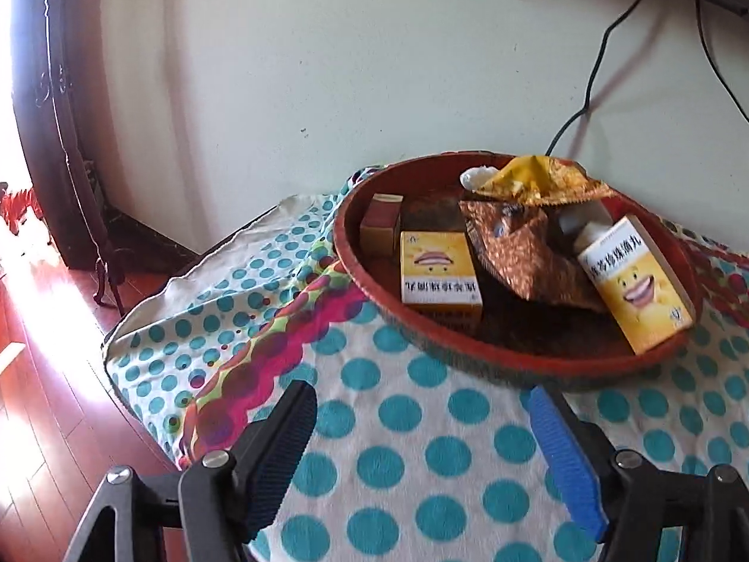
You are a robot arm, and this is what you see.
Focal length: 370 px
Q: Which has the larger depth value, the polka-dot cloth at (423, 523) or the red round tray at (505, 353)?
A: the red round tray
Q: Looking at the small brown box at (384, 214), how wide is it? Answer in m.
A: 0.032 m
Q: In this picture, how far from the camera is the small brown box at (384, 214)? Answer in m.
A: 0.309 m
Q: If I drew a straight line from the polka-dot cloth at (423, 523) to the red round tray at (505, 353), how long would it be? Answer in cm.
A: 9.7 cm
